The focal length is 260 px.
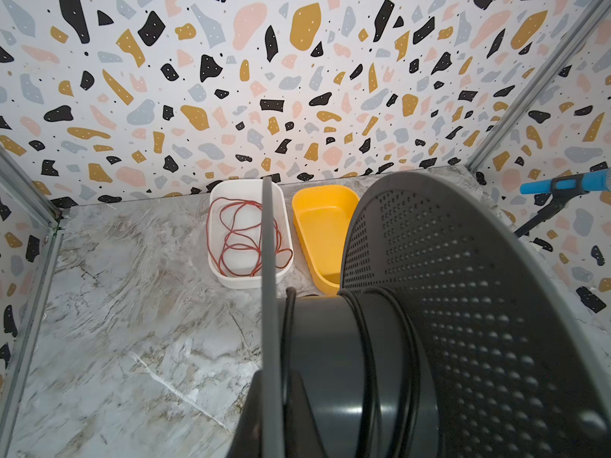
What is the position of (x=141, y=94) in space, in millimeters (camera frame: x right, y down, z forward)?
(-299, -227, 447)

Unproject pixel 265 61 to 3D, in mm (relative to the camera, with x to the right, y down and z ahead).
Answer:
(-77, -288, 484)

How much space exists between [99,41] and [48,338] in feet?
1.522

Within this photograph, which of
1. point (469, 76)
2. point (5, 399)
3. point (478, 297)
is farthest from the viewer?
point (469, 76)

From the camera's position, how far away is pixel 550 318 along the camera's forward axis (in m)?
0.059

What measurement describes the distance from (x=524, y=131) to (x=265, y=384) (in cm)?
97.7

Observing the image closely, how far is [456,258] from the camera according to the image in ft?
0.282

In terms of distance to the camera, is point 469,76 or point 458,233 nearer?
point 458,233

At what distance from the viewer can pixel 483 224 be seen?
3.00 inches

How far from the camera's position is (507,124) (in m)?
0.796

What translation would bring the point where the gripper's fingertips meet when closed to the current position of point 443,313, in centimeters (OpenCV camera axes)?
(5.7, -2.8, 0.1)

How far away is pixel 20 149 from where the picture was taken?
0.437 metres

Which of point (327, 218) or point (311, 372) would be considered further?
point (327, 218)

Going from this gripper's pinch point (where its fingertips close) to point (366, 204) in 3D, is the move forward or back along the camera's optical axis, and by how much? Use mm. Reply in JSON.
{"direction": "forward", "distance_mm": 65}

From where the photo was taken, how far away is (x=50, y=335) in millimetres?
396

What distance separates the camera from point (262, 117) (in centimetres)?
56.2

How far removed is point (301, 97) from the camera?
0.560 metres

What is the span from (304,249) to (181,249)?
0.267 meters

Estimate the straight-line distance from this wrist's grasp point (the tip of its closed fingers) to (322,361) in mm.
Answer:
20

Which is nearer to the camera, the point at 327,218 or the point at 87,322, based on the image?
the point at 87,322

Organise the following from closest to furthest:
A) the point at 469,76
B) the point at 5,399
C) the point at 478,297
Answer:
the point at 478,297
the point at 5,399
the point at 469,76

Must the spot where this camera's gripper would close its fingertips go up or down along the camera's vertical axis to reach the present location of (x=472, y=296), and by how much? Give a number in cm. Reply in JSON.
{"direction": "up", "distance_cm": 3.7}

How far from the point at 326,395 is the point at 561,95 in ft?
3.040

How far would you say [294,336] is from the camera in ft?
0.343

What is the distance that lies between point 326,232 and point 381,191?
1.590 feet

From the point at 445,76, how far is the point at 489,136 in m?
0.310

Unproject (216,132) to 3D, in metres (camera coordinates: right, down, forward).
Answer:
(-0.196, -0.194, 0.551)
